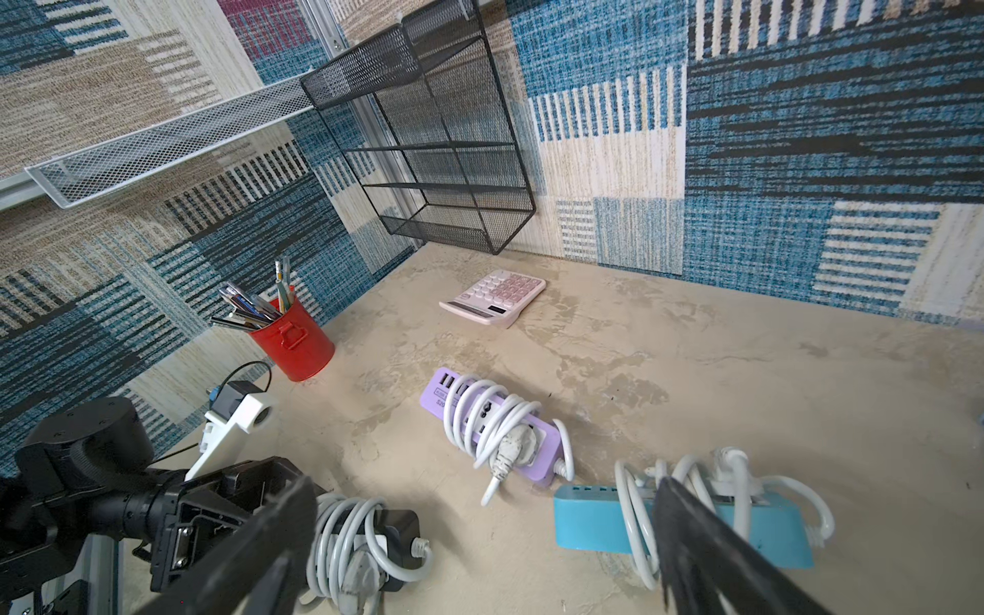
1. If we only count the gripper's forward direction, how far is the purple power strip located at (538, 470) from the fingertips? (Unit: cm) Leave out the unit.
15.9
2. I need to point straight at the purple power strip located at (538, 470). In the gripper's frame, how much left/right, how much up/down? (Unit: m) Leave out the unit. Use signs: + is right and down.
0.046, 0.181
